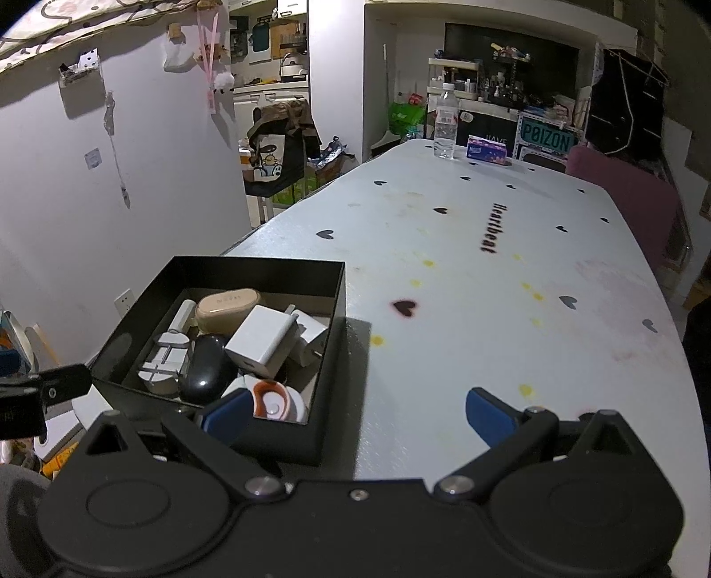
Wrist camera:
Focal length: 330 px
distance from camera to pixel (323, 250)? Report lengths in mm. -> Maybe 451 millimeters.
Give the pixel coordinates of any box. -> (280, 438)
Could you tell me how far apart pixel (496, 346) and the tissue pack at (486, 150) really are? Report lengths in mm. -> The distance is about 735 millimeters.
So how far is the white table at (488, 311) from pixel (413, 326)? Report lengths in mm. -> 95 millimeters
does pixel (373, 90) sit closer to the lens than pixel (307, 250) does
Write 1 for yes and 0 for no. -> 0
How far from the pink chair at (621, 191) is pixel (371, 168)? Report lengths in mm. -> roughly 1465 millimeters
